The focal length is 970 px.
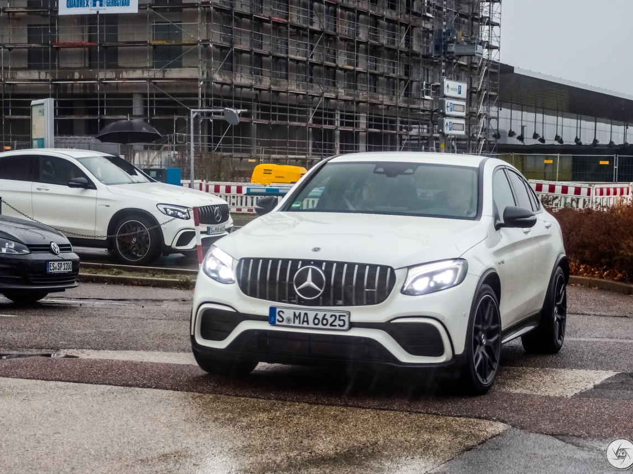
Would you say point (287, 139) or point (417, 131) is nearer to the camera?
point (287, 139)

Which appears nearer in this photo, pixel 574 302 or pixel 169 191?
pixel 574 302

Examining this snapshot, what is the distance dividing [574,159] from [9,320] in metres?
33.5

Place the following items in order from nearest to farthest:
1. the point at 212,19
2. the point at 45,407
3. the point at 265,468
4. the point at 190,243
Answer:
the point at 265,468 → the point at 45,407 → the point at 190,243 → the point at 212,19

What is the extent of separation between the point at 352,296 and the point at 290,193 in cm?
176

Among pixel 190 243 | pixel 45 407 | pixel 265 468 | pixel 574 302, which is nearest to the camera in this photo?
pixel 265 468

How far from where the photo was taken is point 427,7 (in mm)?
61489

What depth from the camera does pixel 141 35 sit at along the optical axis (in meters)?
48.6

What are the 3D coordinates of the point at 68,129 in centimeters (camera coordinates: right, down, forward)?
(-1276, -555, 4980)

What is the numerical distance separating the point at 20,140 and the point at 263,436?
48.0 metres

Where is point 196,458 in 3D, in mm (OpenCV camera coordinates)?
(-544, 1006, 4384)

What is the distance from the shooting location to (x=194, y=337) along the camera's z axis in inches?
234

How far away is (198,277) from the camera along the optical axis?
589 centimetres

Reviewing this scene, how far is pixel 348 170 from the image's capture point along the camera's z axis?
705cm

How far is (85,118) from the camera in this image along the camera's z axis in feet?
158

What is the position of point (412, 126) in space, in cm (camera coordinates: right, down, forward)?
(626, -722, 6310)

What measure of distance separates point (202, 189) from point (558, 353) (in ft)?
69.0

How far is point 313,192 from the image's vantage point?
275 inches

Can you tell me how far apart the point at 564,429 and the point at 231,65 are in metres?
45.2

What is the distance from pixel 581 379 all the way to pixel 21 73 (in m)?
46.7

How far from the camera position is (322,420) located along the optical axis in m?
5.13

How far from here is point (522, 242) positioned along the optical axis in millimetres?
6868

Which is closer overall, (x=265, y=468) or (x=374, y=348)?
(x=265, y=468)
